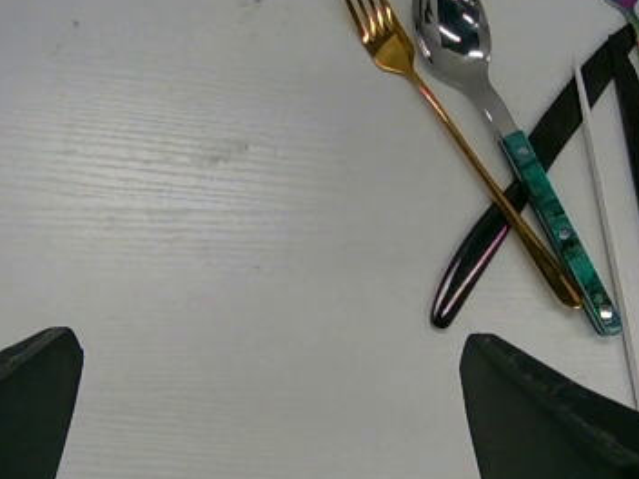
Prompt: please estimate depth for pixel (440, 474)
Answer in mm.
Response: 345 mm.

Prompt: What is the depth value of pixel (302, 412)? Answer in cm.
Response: 34.1 cm.

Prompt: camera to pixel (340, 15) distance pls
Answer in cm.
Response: 38.3 cm.

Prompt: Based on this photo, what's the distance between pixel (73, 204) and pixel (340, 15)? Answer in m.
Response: 0.171 m.

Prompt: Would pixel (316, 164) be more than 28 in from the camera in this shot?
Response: No.

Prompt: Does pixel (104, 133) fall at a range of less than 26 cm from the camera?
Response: No.

